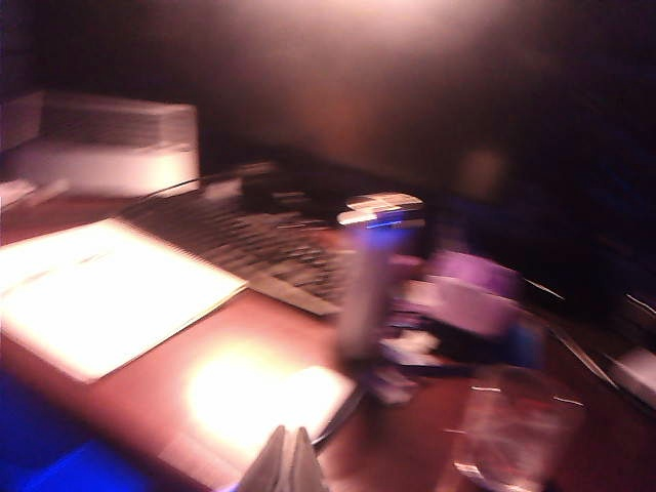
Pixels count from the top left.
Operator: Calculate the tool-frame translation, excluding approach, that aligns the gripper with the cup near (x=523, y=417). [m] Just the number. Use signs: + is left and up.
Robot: -0.171, -0.252
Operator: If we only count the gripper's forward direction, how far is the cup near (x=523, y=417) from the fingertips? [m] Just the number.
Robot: 0.225
